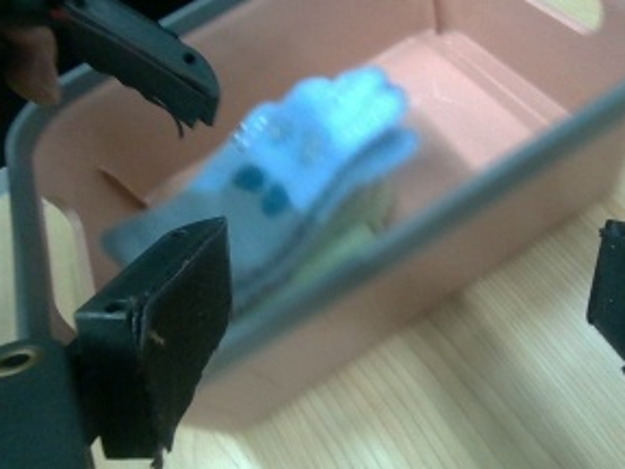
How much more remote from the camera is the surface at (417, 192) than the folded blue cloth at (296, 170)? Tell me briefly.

The surface at (417, 192) is 6 centimetres farther back.

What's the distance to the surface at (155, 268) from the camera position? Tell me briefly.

About 7 centimetres from the camera.

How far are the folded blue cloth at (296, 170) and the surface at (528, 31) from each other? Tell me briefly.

16 centimetres or so.

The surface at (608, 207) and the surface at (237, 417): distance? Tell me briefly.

Close to 20 centimetres.

